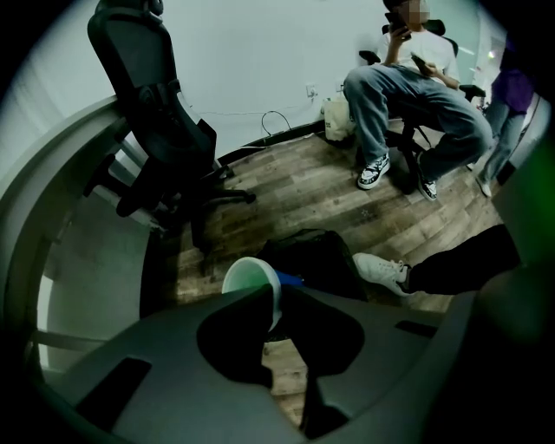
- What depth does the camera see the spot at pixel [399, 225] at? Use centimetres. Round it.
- 52 cm.
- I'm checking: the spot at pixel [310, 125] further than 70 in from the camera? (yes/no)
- No.
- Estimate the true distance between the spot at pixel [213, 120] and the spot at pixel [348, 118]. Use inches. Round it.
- 37 in.
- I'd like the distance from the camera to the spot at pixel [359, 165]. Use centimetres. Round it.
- 75 cm.
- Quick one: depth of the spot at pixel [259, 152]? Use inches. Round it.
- 42 in.
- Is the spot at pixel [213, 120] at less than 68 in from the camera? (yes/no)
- Yes.
